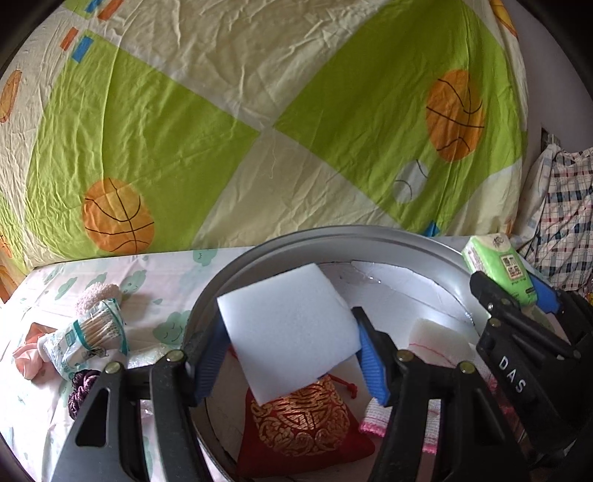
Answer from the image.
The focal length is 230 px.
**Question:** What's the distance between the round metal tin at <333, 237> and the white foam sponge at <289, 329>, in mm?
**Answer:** I'd say 175 mm.

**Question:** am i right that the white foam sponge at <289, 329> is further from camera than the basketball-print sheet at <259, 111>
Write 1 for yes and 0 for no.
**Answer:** 0

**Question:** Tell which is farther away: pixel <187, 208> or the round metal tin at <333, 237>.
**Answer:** Looks like pixel <187, 208>.

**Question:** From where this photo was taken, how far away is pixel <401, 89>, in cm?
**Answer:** Close to 22.4 cm.

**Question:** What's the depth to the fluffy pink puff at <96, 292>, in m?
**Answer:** Approximately 0.208 m.

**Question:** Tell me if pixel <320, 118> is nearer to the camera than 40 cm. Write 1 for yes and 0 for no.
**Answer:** 1

